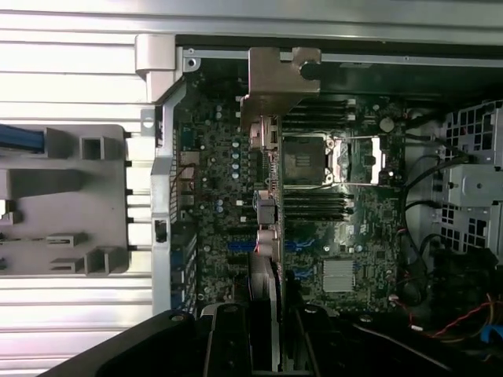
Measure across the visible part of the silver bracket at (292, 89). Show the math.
True size: about 2.4 cm
Endpoints: (248, 89), (319, 89)
Apparent size = 319 - 248 = 71 px
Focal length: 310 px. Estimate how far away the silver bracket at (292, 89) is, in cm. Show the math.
Depth = focal length * true size / apparent size = 310 * 2.4 / 71 = 10.5 cm
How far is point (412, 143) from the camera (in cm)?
43.6
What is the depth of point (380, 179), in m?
0.38
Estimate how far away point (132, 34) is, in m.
0.42
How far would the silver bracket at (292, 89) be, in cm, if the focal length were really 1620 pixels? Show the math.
Depth = focal length * true size / apparent size = 1620 * 2.4 / 71 = 54.8 cm
